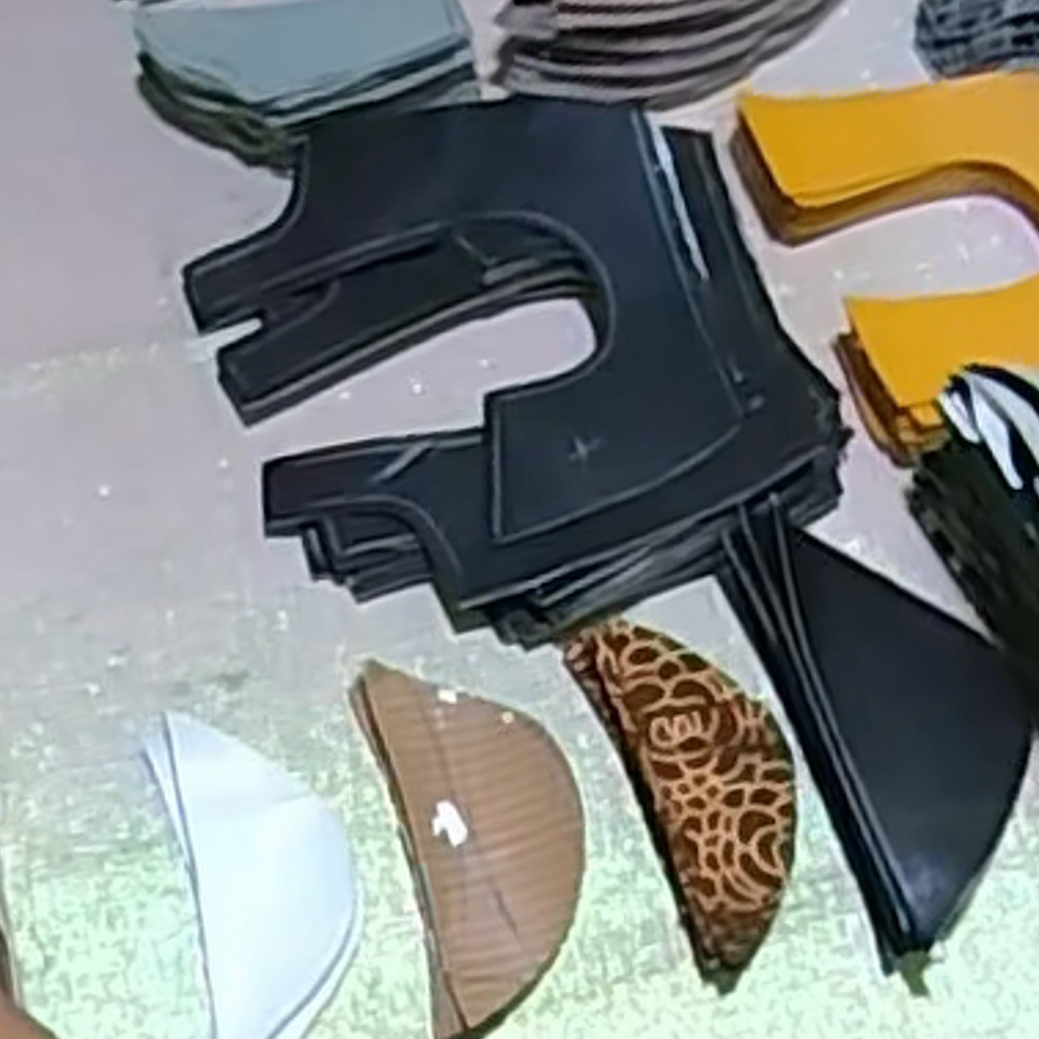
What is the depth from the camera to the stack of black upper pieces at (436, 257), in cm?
57.5
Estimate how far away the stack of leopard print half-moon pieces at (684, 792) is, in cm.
52.0
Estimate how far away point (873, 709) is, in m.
0.515
